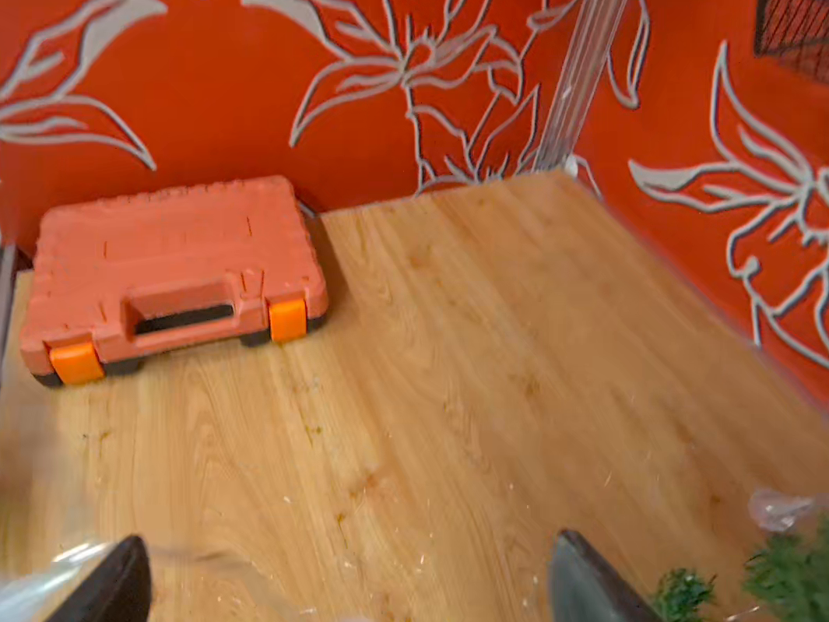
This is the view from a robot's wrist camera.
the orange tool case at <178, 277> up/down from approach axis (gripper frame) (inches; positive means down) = 6
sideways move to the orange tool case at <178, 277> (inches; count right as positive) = -7
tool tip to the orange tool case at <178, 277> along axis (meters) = 0.37
